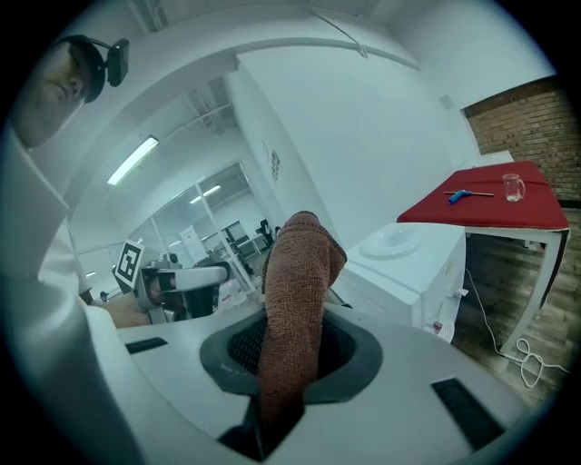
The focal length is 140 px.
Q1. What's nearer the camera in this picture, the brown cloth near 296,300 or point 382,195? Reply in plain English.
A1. In the depth comparison of the brown cloth near 296,300 and point 382,195, the closer one is the brown cloth near 296,300.

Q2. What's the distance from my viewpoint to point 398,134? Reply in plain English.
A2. Point 398,134 sits 64.5 cm from the camera.

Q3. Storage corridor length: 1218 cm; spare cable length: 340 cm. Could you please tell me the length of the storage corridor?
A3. 1218 cm

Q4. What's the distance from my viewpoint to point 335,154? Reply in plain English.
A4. In camera coordinates, point 335,154 has a depth of 58.6 cm.

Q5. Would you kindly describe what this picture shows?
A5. A brown cloth is held up in front of the camera in a white-walled room, with a person at the left and a red-topped table holding a glass mug at the right.

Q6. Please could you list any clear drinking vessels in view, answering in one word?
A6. Mug

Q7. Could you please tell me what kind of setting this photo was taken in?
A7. An indoor room with white walls

